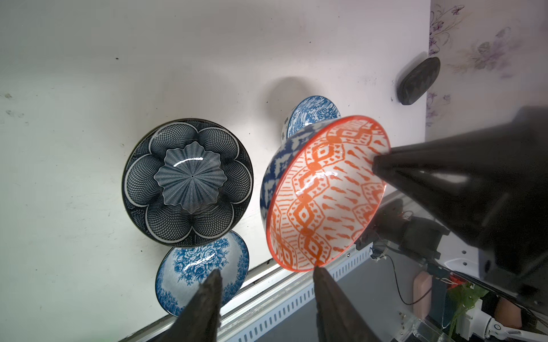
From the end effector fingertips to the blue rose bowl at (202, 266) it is 24.5 cm.
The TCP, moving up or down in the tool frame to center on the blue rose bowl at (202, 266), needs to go 17.2 cm down.
